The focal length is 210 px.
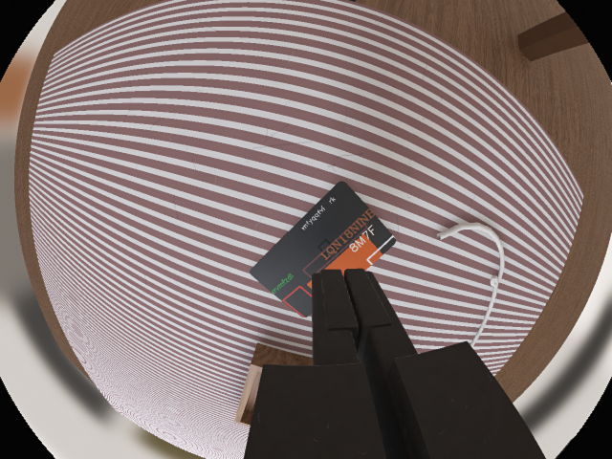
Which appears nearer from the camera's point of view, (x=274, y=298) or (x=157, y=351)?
(x=274, y=298)

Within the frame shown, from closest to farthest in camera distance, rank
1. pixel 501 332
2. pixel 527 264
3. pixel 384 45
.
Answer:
1. pixel 384 45
2. pixel 527 264
3. pixel 501 332

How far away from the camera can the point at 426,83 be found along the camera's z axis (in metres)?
0.10

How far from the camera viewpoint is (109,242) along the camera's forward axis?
0.459 feet

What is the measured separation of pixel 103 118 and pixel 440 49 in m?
0.28

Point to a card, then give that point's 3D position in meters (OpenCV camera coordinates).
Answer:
(322, 246), at (0.010, 0.010, 0.130)

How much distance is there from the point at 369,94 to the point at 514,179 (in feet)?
0.46

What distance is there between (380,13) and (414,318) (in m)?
0.23

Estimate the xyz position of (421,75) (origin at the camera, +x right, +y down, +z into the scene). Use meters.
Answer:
(0.076, -0.101, 0.098)

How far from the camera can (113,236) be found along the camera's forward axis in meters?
0.14

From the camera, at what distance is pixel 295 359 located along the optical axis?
0.15 m

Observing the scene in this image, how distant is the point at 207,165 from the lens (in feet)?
0.40

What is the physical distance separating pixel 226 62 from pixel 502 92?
0.21 metres

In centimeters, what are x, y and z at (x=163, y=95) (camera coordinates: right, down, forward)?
(-10.3, -9.7, 10.6)

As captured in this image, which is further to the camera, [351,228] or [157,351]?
[157,351]

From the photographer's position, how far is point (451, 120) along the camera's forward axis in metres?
0.10

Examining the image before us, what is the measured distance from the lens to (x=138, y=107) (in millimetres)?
108

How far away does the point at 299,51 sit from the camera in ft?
0.32
